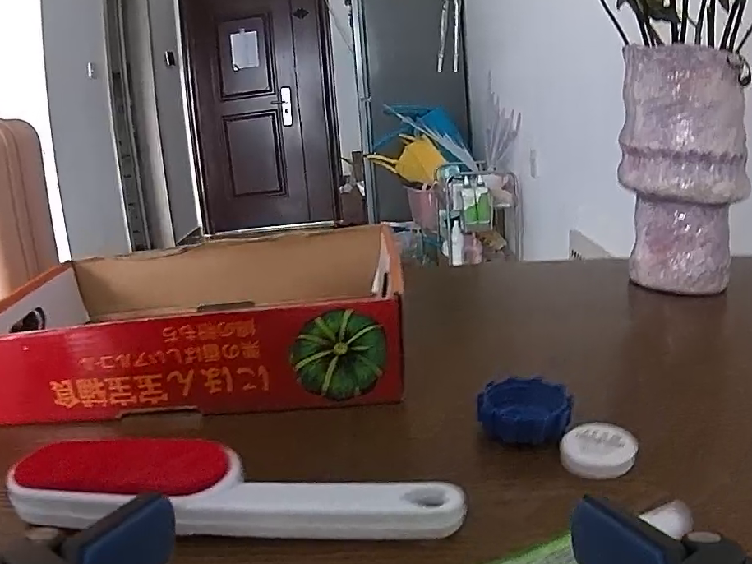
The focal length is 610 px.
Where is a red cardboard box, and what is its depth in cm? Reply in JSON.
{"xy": [279, 321], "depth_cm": 35.7}
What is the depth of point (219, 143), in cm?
454.3
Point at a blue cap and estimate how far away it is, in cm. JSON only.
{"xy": [517, 411], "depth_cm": 32.6}
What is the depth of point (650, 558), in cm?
9.3
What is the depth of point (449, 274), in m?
0.638
